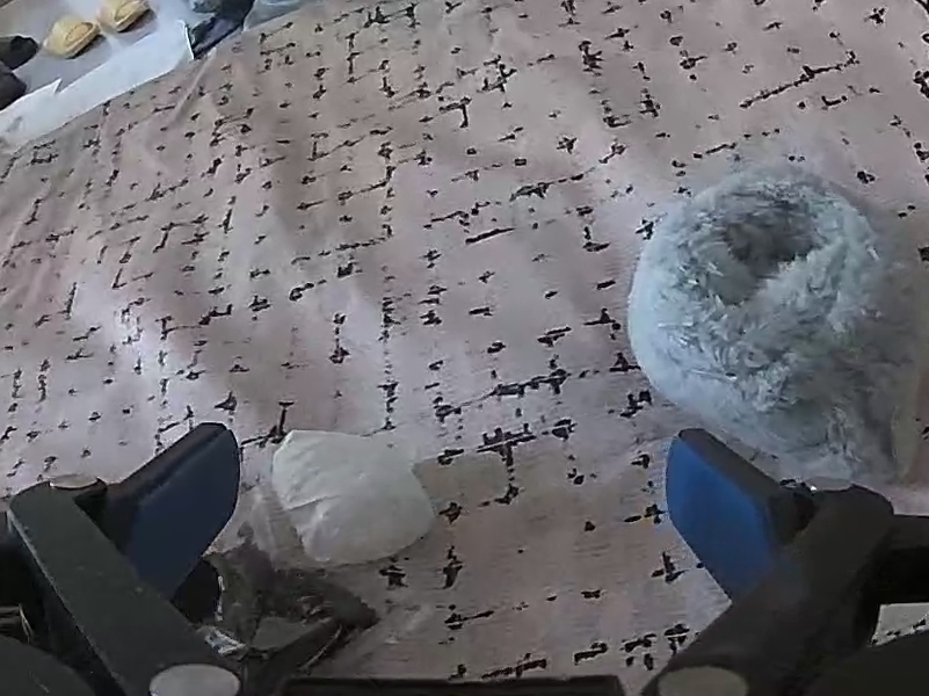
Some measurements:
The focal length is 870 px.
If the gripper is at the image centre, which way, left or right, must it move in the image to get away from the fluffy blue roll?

Left.

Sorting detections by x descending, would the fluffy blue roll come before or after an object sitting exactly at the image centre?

Before.

